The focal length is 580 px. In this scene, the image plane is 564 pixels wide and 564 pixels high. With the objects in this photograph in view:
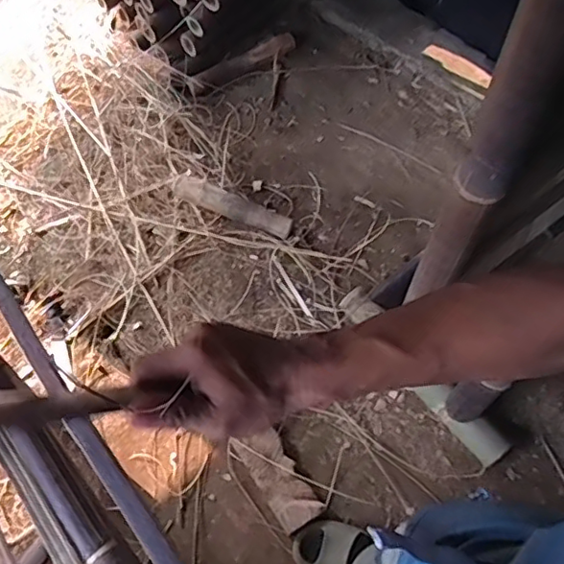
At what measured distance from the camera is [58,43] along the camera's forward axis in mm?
1881

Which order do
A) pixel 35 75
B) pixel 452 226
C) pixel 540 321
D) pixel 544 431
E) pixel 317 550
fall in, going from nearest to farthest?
pixel 540 321 → pixel 452 226 → pixel 317 550 → pixel 544 431 → pixel 35 75

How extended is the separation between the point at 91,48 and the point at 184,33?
0.360 metres

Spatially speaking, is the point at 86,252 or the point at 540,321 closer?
the point at 540,321

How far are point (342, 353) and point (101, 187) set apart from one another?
1.442 meters

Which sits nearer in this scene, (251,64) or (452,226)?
(452,226)

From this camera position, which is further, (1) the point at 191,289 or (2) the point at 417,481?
(1) the point at 191,289

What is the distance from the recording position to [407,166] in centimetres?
176.1

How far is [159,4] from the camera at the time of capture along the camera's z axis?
5.544 ft

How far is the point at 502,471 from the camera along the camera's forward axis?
1.399 metres

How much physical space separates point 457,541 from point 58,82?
1791 mm

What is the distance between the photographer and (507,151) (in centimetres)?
77.8

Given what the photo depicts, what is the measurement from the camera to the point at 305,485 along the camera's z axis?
1.338 m

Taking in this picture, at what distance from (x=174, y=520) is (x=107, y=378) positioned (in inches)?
14.48

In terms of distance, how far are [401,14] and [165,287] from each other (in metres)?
1.207

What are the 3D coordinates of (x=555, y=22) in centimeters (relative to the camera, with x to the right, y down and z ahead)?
(26.8, -25.9, 60.1)

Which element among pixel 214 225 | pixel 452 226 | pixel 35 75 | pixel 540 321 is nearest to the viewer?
pixel 540 321

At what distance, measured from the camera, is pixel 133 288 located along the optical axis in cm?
155.4

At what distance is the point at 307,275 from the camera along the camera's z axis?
1606 mm

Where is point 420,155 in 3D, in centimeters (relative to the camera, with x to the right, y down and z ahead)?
(40.3, -38.0, 177.0)

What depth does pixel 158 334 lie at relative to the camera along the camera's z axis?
1520 millimetres

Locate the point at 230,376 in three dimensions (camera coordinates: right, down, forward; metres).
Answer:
(-0.035, 0.060, 0.377)

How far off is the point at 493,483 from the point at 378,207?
757 millimetres
